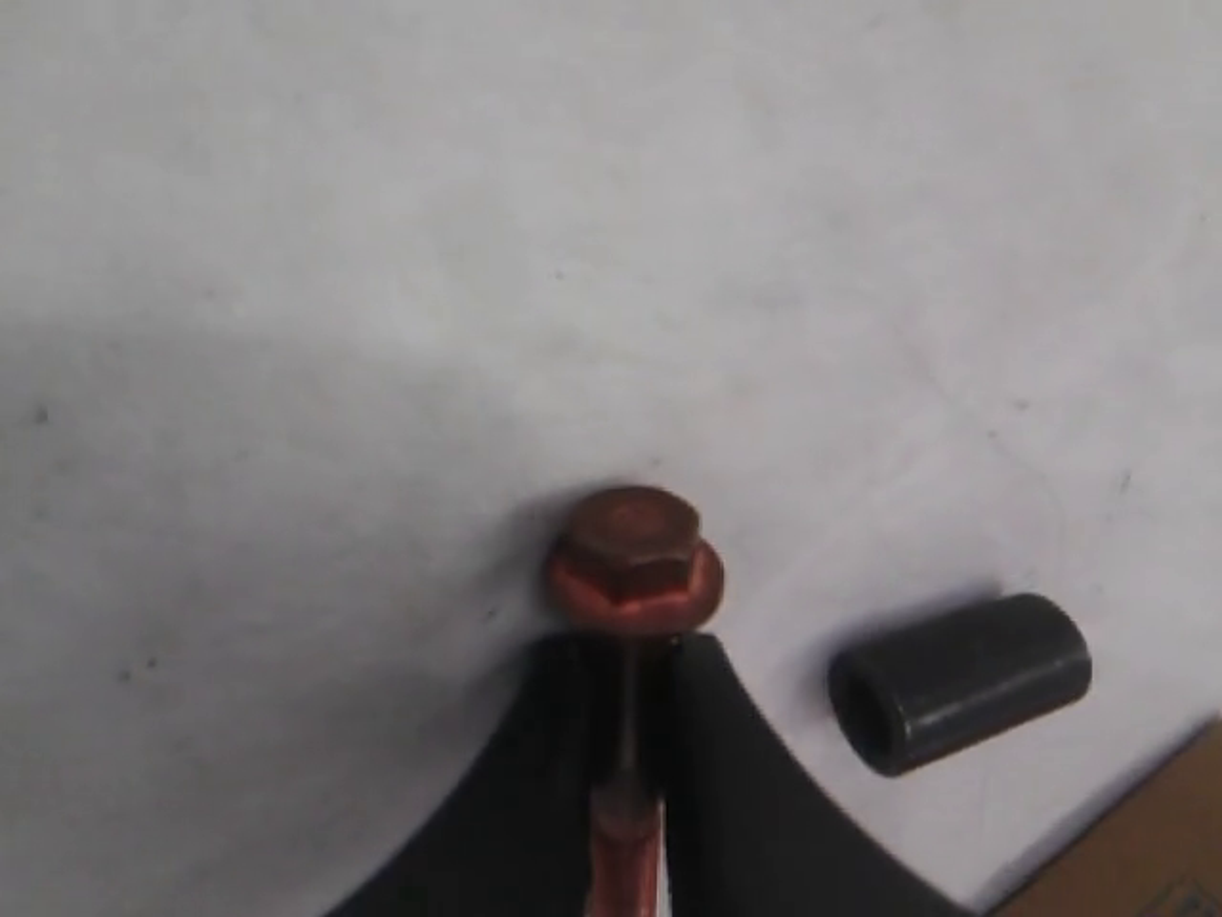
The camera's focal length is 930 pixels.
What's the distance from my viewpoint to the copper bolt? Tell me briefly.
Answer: Looks like 101 mm.
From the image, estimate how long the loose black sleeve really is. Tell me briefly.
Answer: I'd put the loose black sleeve at 40 mm.
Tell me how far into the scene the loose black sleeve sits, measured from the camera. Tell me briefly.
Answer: Estimated at 140 mm.
